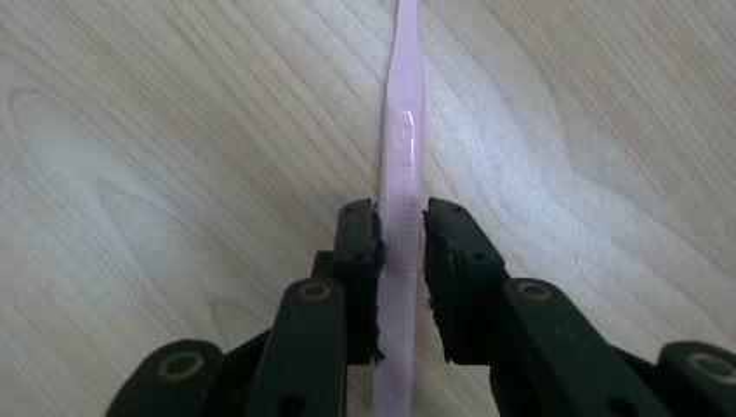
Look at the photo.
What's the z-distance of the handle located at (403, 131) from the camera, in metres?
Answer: 0.111 metres
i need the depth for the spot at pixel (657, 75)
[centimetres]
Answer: 11.9 centimetres
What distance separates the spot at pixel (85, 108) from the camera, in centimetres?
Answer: 12.8 centimetres
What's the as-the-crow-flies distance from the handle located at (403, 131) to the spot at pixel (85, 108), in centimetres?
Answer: 10.9 centimetres
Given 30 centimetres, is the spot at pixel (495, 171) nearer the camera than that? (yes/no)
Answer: yes
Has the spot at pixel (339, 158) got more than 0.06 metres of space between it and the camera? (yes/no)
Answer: yes
